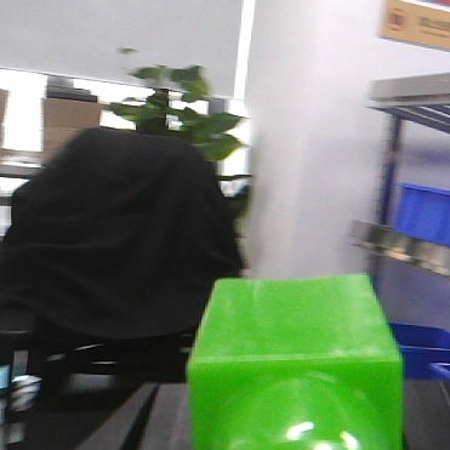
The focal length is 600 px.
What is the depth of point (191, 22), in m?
2.828
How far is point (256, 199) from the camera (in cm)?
262.1
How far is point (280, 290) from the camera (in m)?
0.108
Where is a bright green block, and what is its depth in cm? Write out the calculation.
Pixel: (296, 371)
Edges: (193, 425), (401, 420)
Apparent size = sqrt((401 - 193)^2 + (425 - 420)^2) = 208 px
Real size ≈ 3.0 cm
Depth = focal length * real size / apparent size = 600 * 3.0 / 208 = 8.7 cm
